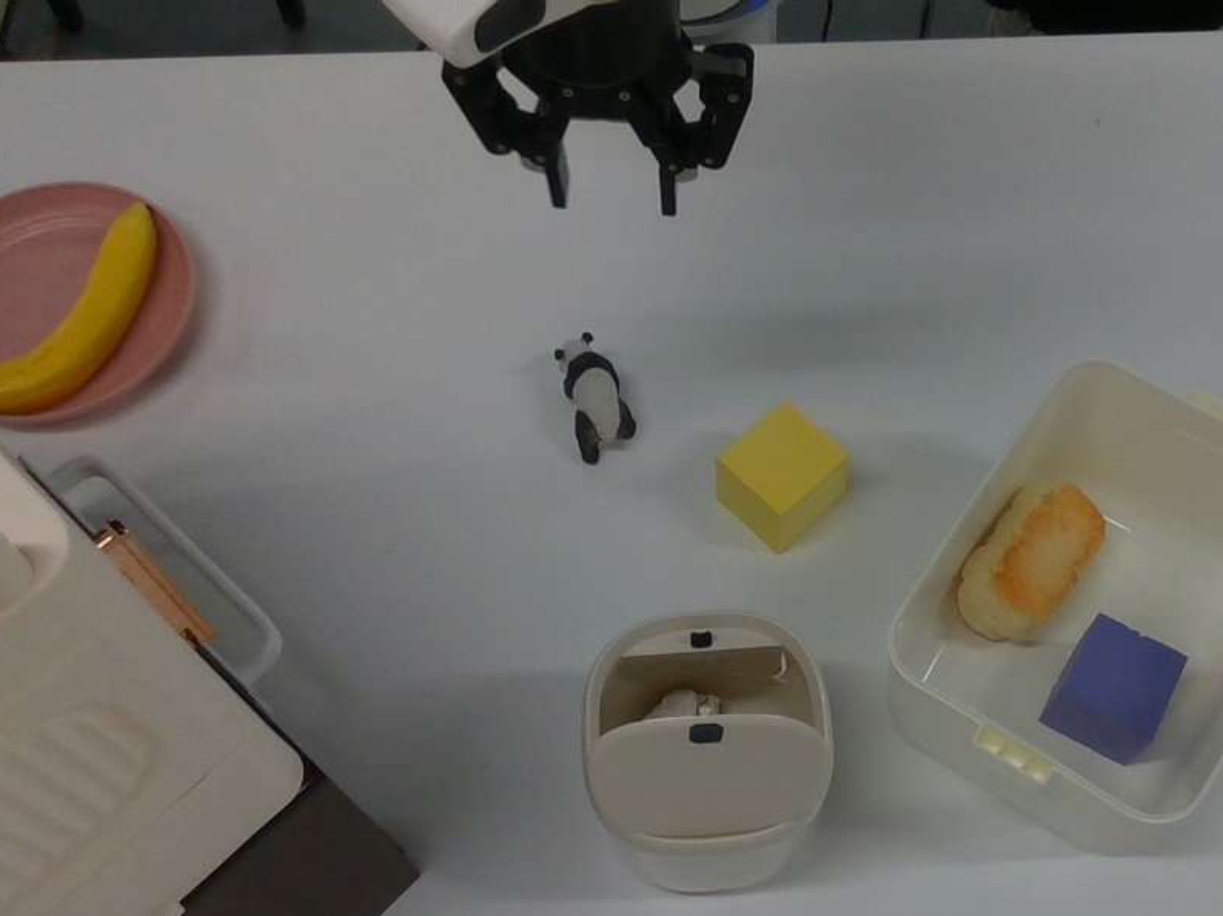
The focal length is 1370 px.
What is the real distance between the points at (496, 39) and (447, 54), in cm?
2.1
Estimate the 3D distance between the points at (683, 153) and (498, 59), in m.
0.097
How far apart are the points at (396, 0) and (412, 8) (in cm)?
0.9
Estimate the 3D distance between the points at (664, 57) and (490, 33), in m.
0.113
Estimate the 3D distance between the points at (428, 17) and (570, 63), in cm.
8.3
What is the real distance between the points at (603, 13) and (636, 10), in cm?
1.5
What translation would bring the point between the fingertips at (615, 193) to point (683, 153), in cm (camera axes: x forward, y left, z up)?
-4.9, -3.9, 0.6
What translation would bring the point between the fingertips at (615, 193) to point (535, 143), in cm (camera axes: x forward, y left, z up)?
-5.4, 3.2, 1.0
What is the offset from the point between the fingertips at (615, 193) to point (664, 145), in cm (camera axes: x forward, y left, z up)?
-5.7, -3.1, 0.8
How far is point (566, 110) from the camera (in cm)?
62.5
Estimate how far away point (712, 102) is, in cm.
62.8
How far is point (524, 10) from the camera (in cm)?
51.3
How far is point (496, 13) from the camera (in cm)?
50.3
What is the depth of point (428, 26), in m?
0.500
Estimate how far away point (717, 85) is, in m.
0.628
